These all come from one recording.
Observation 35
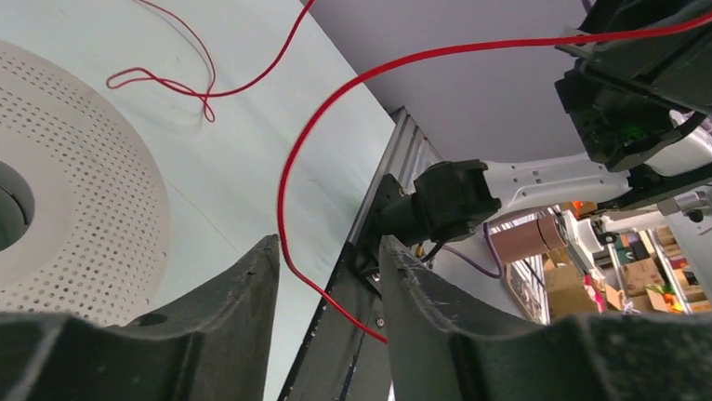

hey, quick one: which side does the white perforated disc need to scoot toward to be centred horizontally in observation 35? right
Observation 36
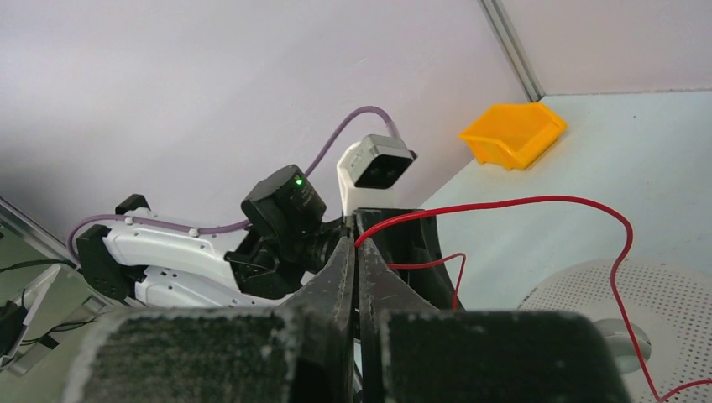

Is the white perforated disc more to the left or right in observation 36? right
